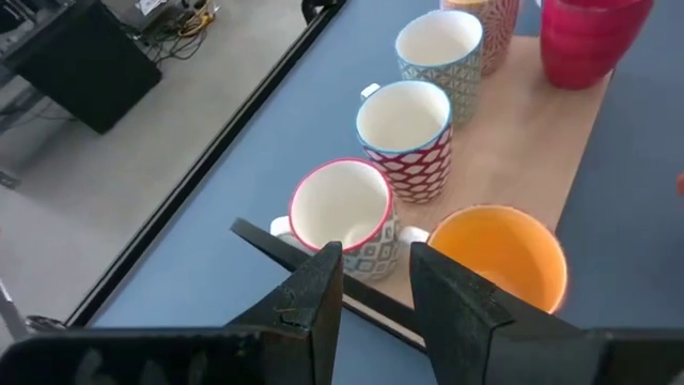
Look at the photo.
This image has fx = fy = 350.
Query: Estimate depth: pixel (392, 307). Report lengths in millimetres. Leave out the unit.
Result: 190
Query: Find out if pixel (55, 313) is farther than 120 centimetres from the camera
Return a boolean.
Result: true
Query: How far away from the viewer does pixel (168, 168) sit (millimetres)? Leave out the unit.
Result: 1837
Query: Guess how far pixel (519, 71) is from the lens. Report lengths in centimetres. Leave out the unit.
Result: 41.0
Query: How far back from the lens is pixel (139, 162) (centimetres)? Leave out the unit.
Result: 193.9
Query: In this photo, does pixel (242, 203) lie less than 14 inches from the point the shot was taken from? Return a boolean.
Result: false
